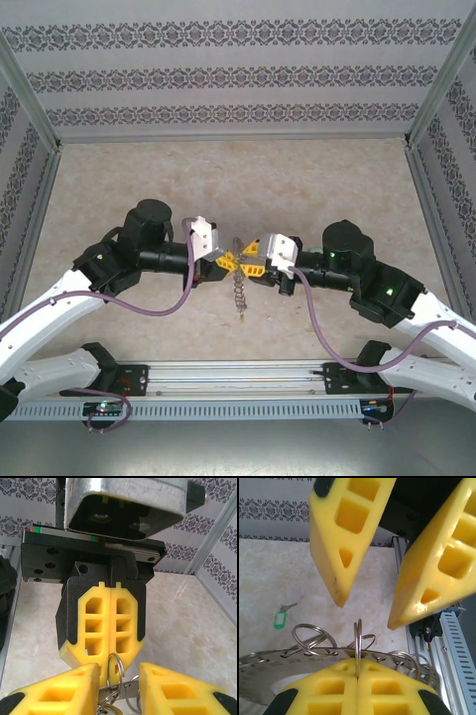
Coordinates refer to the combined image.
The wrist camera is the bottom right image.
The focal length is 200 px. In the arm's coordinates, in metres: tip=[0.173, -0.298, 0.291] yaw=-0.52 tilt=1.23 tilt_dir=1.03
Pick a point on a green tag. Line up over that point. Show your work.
Green tag: pixel (280, 619)
Where the gripper would land: (357, 669)
Error right in the image: about -0.167 m
Error up in the image: about 0.237 m
Image right, in the arm's axes = (cos(yaw), sin(yaw)) = (cos(-0.52), sin(-0.52)) = (0.868, -0.497)
Image up, in the arm's axes = (-sin(yaw), cos(yaw)) = (0.497, 0.868)
Move = error right * image right + error up * image up = -0.167 * (0.868, -0.497) + 0.237 * (0.497, 0.868) = (-0.027, 0.289) m
Goal = tip + move = (0.173, -0.298) + (-0.027, 0.289) = (0.146, -0.009) m
Distance to move = sqrt((-0.027)^2 + 0.289^2) = 0.290 m
Lined up already (within 0.02 m)? 0.290 >= 0.02, so no
